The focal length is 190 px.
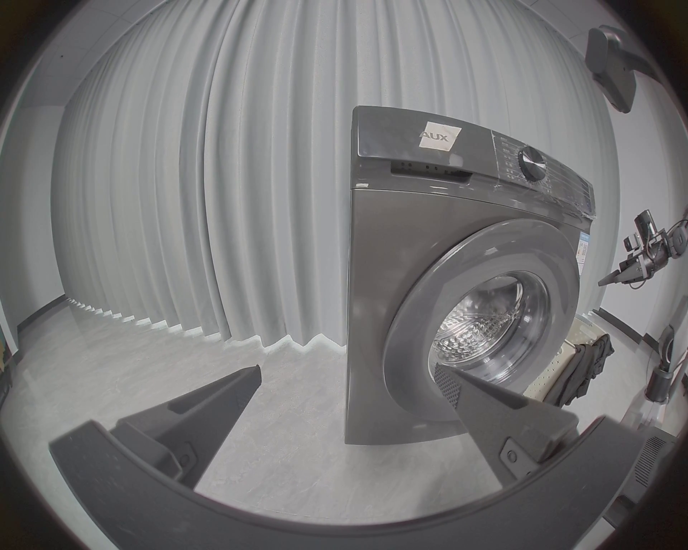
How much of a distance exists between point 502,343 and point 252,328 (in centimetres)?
109.9

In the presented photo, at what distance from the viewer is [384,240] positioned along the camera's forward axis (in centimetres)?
25.8

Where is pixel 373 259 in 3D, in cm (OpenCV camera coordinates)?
(4.3, -2.2, 26.8)

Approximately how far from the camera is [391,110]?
0.650 ft

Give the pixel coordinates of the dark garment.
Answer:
(583, 365)

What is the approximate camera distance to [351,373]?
1.141 feet

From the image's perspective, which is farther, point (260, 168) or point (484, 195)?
point (260, 168)

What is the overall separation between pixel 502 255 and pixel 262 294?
89.5cm

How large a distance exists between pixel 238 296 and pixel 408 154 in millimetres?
946

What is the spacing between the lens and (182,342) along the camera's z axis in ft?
2.83

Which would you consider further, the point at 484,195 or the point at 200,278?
the point at 200,278

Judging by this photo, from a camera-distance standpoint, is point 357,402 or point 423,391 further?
point 357,402

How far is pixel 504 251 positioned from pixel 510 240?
19 mm

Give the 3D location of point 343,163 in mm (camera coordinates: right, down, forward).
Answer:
(-2, -435, 662)

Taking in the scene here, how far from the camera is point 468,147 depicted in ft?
0.66

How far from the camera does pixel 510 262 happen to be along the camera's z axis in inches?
9.37

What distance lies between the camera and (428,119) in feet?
0.65

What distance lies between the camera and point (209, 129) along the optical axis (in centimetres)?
57.0
